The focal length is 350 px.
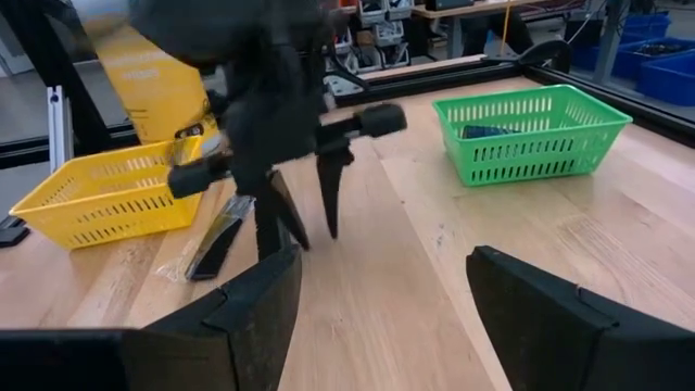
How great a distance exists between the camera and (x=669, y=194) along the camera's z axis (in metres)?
0.30

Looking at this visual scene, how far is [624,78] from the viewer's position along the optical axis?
2.70 m

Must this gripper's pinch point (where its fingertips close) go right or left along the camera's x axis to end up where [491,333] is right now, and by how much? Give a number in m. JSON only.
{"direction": "right", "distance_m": 0.026}

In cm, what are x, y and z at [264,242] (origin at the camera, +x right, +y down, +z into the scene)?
(-7.5, 4.0, 31.0)

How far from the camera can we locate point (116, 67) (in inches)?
16.40

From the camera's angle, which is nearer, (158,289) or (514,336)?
(514,336)

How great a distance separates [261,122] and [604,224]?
27.2cm

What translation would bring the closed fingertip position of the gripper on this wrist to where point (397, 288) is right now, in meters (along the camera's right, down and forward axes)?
(0.024, 0.046, 0.141)

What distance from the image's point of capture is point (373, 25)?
199.9 centimetres

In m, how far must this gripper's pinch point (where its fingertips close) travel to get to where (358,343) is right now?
0.13

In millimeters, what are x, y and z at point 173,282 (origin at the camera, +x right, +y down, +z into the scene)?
(-144, 69, 285)

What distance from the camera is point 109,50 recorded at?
0.41 m

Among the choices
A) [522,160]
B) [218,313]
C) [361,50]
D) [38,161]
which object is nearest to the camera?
[218,313]

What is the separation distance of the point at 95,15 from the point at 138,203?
0.23 meters

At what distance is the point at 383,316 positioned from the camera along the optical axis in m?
0.23

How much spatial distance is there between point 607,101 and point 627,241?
265mm

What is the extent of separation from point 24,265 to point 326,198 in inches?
11.95

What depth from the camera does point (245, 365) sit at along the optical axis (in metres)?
0.07

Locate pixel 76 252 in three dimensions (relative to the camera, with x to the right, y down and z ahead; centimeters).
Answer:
(-26.5, 5.3, 33.7)

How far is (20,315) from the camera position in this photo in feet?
0.91

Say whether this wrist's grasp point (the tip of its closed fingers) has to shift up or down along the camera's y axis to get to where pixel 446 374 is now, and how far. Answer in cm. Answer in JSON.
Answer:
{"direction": "down", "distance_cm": 7.9}

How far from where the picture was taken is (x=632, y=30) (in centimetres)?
304.6

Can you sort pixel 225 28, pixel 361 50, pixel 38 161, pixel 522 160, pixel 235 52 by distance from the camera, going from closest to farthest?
pixel 225 28 → pixel 235 52 → pixel 522 160 → pixel 38 161 → pixel 361 50

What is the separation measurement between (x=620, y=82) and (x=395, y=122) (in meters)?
3.30

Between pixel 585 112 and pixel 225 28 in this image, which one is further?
pixel 585 112

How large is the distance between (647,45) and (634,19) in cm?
40.7

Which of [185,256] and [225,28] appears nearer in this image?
[225,28]
